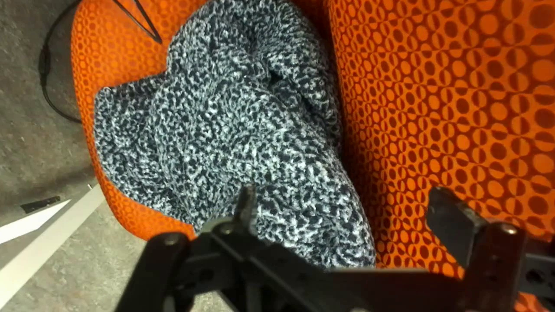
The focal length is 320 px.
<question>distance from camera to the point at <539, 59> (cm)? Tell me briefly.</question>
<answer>The distance between the lens and the point at <539, 59> is 18.1 cm.</answer>
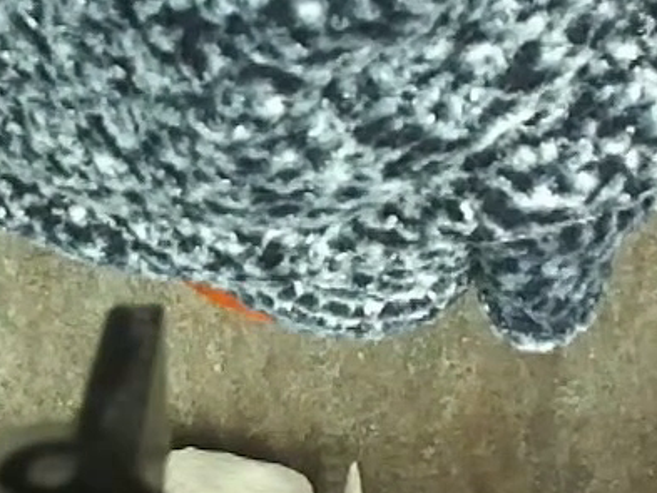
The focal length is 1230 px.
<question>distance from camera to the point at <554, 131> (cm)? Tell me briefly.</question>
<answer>The distance between the lens and the point at <554, 131> is 34.6 cm.</answer>
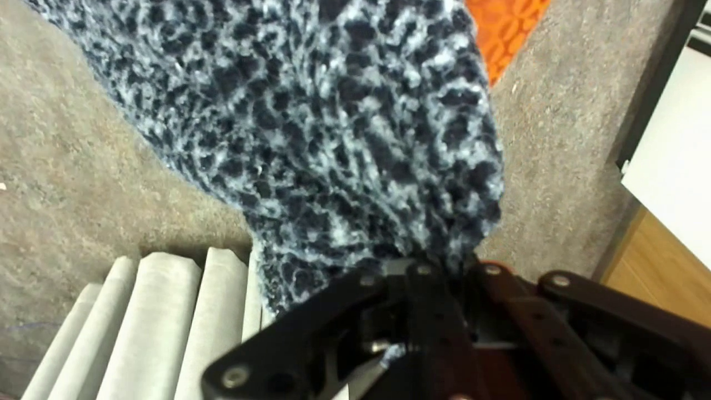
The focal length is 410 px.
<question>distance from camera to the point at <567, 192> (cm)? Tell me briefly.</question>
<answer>The distance between the lens and the point at <567, 192> is 158.4 cm.</answer>
